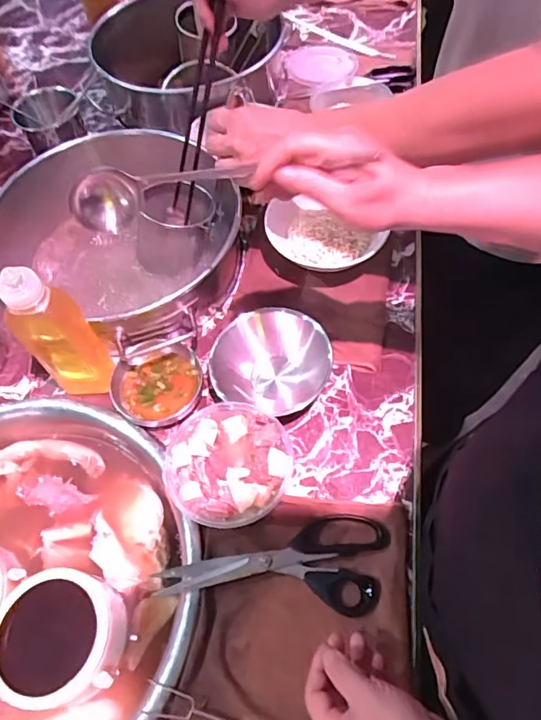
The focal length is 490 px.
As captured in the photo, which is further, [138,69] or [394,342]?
[138,69]

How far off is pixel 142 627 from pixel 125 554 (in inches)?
3.26

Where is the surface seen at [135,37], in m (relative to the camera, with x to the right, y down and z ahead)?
(-0.264, -0.630, 0.964)

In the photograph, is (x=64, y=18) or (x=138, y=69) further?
(x=64, y=18)

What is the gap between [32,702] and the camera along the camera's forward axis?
1.569ft

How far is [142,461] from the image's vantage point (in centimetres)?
63.2

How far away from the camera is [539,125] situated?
0.41m

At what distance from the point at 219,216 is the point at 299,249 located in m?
0.12

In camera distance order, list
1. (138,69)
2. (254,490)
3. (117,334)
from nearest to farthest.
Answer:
(254,490) < (117,334) < (138,69)

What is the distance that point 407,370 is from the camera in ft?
2.14

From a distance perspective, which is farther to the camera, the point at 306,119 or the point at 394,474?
the point at 394,474

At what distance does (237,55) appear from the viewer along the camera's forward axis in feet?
3.37

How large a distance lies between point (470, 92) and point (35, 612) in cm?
65.0

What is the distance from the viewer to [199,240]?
29.43 inches

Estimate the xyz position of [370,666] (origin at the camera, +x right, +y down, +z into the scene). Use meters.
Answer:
(0.094, 0.287, 0.464)

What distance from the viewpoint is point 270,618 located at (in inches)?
20.36

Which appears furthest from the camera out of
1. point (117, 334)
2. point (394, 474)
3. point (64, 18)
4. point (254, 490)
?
point (64, 18)

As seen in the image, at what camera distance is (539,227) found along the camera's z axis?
1.286ft

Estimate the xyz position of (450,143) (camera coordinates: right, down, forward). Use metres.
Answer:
(0.164, -0.197, 0.450)

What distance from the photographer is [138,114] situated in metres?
0.93

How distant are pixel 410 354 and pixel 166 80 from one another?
2.681 ft

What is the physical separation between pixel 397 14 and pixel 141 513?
116.7cm
